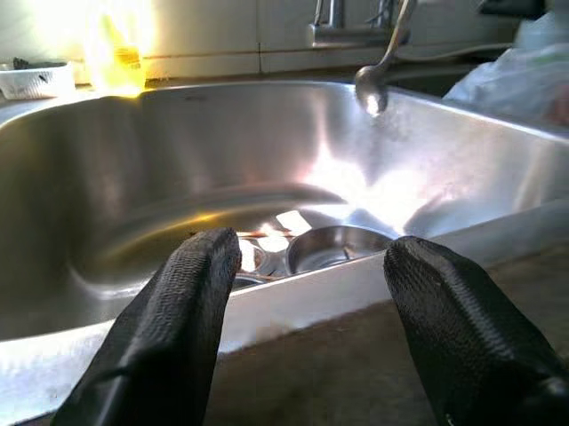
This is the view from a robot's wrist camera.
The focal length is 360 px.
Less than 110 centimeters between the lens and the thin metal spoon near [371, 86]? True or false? true
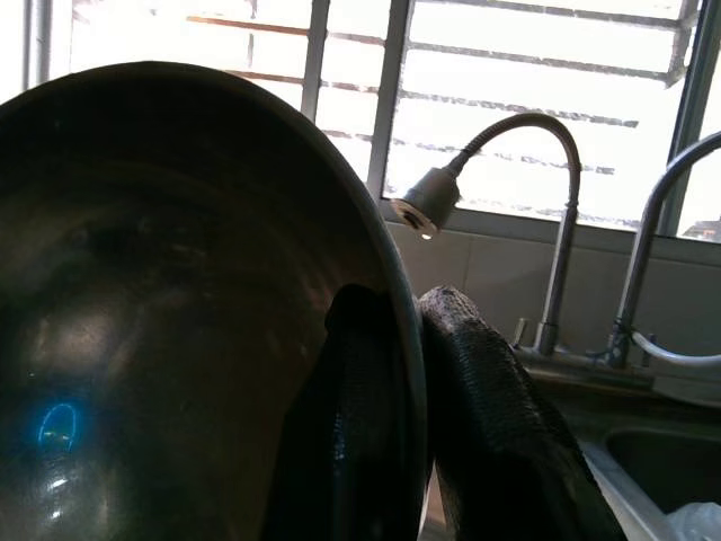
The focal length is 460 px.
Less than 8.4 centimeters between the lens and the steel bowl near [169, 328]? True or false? false
